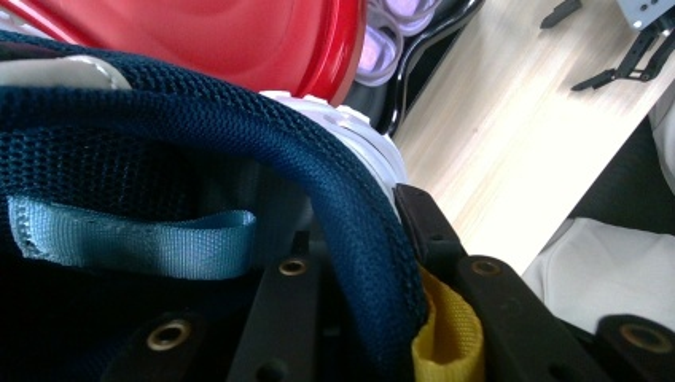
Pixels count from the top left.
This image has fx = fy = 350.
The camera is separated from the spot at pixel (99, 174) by 3.3 in.
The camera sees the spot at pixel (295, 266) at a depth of 3.0 in.
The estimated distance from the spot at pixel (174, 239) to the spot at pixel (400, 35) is 12.9 in.
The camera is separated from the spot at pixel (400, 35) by 13.7 in.
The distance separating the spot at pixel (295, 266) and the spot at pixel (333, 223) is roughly 0.5 in.
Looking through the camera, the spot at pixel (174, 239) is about 3.5 in away.
